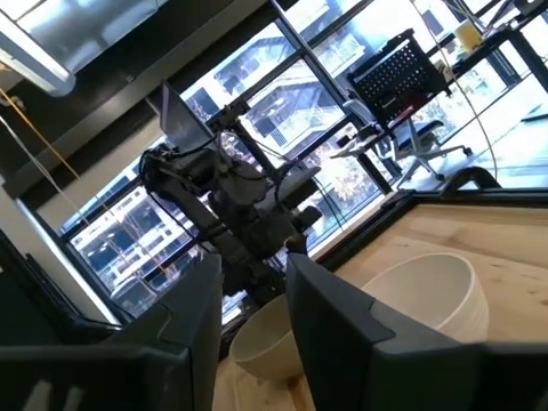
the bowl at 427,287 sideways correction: 22.5 centimetres right
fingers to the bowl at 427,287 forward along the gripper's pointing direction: 26.9 centimetres
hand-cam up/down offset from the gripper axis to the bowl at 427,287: 18.1 centimetres down
